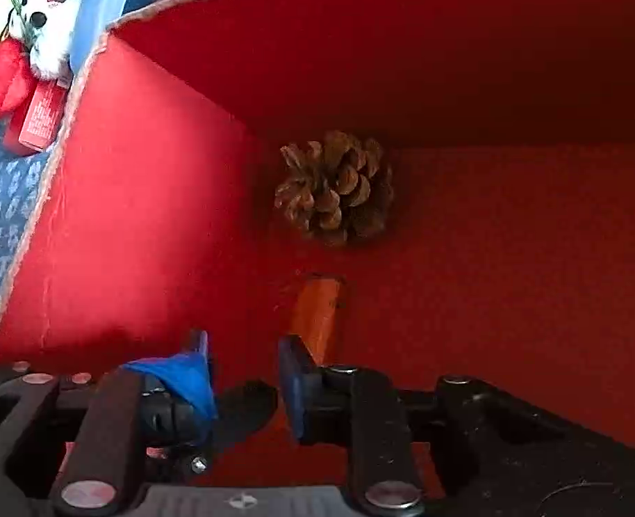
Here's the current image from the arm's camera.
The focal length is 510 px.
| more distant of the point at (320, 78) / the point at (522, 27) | point at (320, 78) |
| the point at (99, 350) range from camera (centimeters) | 19.3 |
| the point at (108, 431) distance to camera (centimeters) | 6.9 |
